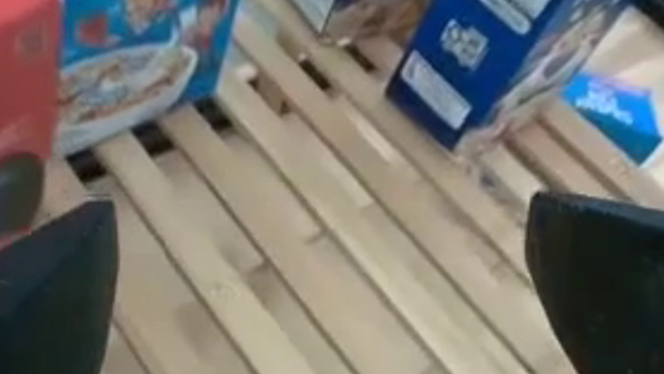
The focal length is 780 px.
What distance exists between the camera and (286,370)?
0.796ft

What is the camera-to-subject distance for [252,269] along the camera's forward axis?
264 millimetres

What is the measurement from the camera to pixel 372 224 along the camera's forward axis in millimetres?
295

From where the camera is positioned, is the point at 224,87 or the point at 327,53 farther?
the point at 327,53

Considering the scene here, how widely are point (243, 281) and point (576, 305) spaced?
16.8cm

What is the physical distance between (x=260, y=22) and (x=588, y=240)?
265mm

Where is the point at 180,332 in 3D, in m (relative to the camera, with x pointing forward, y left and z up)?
(0.239, 0.047, -0.044)

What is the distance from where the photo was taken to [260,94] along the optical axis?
0.322 m

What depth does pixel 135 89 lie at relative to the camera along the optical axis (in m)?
0.255

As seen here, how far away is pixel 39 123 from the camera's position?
5.42 inches

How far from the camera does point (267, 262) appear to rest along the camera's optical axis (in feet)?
0.870

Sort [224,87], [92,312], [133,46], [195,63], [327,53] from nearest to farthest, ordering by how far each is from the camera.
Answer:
[92,312]
[133,46]
[195,63]
[224,87]
[327,53]

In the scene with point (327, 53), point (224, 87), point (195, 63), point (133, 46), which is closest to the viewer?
point (133, 46)

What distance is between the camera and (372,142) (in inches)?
12.84

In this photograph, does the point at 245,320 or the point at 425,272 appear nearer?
the point at 245,320

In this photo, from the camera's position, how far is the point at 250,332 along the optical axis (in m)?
0.245

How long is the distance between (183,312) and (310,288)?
0.043 meters

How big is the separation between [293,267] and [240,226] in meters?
0.023

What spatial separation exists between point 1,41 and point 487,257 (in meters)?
0.222

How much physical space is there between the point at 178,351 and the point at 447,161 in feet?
0.459

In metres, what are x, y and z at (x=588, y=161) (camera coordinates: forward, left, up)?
(0.357, -0.112, 0.012)

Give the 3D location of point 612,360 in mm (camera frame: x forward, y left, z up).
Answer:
(92, -31, -19)

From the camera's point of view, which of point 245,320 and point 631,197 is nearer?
point 245,320
